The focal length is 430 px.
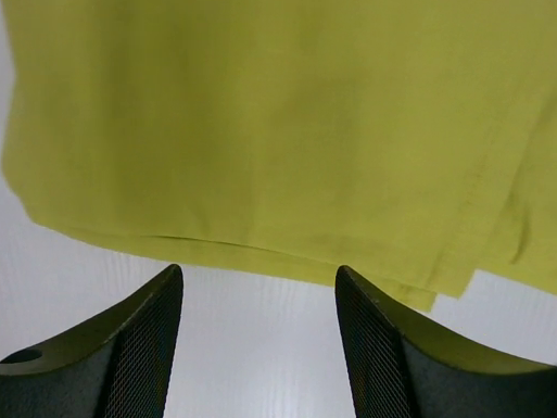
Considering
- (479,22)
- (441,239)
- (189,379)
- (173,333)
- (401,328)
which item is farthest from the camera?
(189,379)

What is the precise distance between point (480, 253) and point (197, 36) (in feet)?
0.616

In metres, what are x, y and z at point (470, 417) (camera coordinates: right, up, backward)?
(0.025, -0.027, -0.055)

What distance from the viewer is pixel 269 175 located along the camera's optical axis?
0.224m

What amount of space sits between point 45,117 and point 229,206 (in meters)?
0.108

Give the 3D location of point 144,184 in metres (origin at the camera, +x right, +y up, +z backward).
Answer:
(-0.073, 0.013, -0.230)

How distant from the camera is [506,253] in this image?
0.236m

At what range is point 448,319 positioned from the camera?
0.255m

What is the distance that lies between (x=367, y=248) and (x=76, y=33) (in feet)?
0.614

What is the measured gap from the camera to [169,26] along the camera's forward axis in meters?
0.209

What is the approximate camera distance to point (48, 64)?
0.712 ft

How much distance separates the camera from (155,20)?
0.686ft

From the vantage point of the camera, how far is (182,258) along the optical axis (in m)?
0.244

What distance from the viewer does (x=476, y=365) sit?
2.59 inches

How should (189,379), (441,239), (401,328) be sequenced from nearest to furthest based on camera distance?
(401,328), (441,239), (189,379)

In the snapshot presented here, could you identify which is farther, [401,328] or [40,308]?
[40,308]

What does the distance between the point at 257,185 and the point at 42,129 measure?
0.118m

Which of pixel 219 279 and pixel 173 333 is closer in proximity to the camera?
pixel 173 333

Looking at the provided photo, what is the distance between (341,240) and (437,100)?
0.085 metres

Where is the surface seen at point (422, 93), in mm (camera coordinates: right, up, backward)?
(71, 56, -213)

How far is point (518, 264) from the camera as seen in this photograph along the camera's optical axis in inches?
9.37

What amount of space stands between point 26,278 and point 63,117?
0.101 meters

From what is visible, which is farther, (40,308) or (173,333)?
(40,308)
